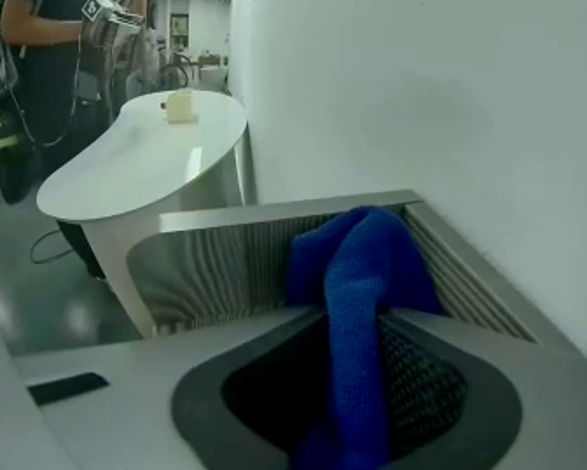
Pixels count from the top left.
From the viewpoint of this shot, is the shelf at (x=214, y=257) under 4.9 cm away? no
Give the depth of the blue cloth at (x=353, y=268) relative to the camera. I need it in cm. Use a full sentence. The depth of the blue cloth at (x=353, y=268) is 10.9 cm.
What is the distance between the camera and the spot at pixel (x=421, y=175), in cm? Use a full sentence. The z-distance from the camera to the spot at pixel (x=421, y=175) is 12.6 cm.
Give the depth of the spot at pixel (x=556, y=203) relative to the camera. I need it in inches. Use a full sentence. The estimated depth of the spot at pixel (x=556, y=203) from the camera is 2.4 in.
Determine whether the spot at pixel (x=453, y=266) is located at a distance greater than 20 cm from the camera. no
